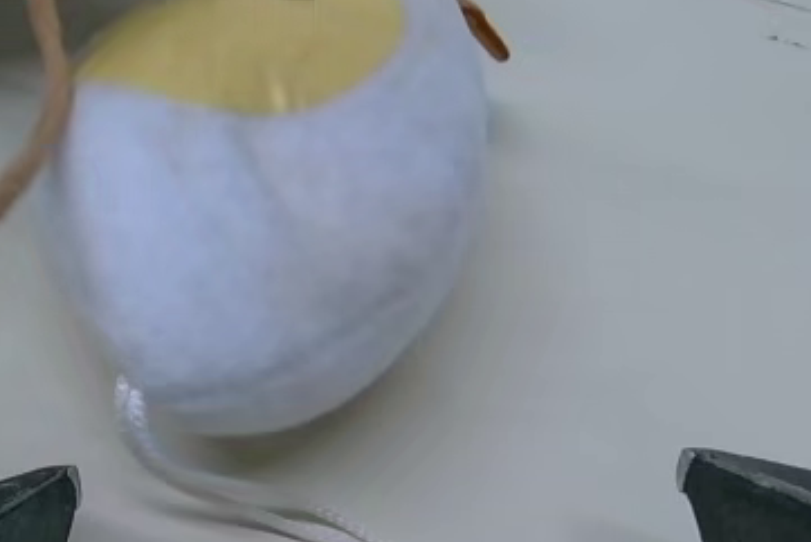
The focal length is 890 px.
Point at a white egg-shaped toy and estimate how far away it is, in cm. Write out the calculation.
Location: (266, 169)
Opposite edges: (55, 258), (447, 292)
Size in the image = √((447 - 55)² + (292 - 258)²) = 393 px
True size ≈ 5.1 cm
Depth = focal length × true size / size in the image = 890 × 5.1 / 393 = 11.5 cm
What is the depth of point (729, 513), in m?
0.093
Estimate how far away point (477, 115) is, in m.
0.128
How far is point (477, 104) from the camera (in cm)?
12.9
